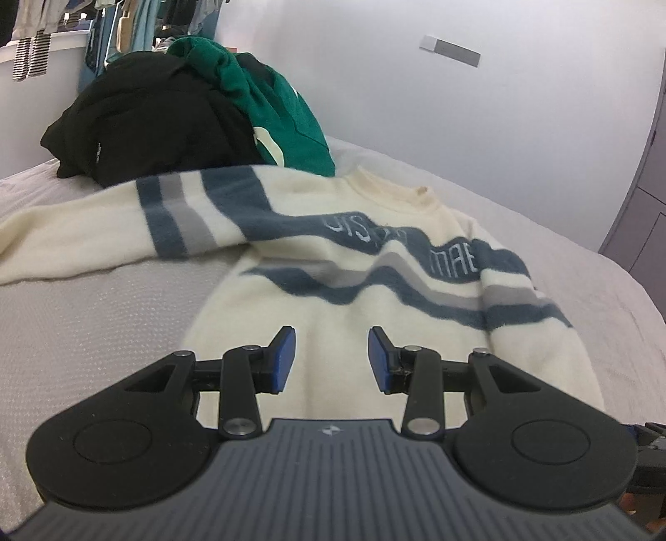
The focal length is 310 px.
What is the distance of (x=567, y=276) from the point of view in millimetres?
546

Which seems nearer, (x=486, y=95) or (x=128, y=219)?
(x=128, y=219)

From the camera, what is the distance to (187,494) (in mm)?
38

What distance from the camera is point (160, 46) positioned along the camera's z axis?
1136 millimetres

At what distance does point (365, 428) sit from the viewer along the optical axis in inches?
2.32

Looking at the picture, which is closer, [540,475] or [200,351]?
[540,475]

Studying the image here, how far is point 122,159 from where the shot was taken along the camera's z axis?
35.2cm

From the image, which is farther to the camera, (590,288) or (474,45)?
(474,45)

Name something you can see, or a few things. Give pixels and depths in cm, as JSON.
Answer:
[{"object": "bed", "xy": [92, 316], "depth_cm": 22.6}, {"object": "cream sweater", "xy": [358, 316], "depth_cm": 28.7}, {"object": "black garment", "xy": [150, 121], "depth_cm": 35.6}]

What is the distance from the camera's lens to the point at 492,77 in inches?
49.83

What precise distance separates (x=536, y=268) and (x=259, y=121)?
1.934 ft

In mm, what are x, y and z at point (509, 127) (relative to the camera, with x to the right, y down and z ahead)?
(954, -731, 1363)

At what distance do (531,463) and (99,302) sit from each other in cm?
33.8

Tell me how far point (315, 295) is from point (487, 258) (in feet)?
0.881

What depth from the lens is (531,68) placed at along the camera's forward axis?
115.4cm

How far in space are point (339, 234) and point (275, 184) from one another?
0.536ft

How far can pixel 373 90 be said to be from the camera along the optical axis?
4.970 ft

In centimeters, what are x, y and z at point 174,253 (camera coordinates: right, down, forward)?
(-17.9, -1.0, 31.6)
